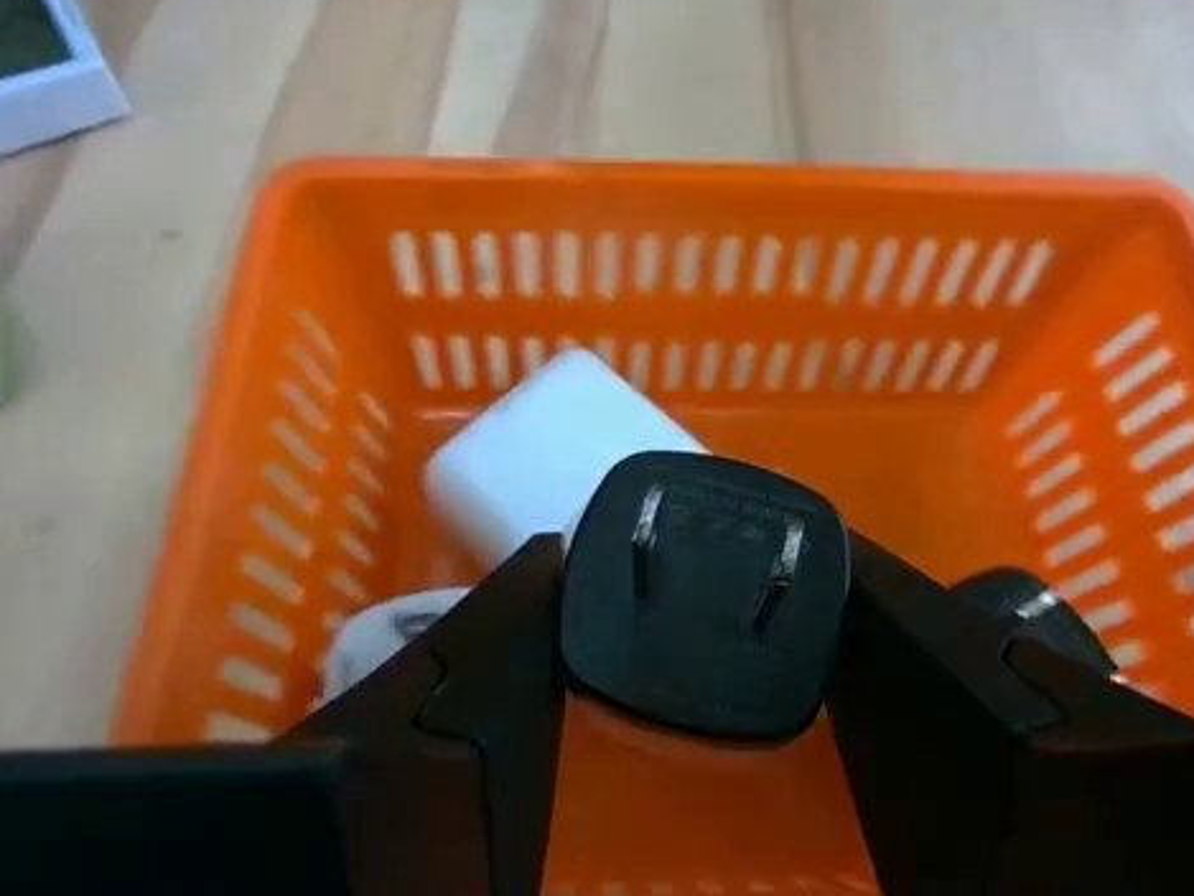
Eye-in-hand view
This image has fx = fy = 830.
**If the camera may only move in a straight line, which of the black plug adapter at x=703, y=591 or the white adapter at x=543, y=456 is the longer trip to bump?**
the white adapter

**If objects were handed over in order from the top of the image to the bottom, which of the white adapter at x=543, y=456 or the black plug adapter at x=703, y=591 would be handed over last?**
the black plug adapter

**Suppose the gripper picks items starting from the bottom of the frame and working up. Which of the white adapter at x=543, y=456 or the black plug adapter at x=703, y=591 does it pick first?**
the black plug adapter

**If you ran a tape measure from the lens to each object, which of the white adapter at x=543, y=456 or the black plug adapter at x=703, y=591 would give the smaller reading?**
the black plug adapter

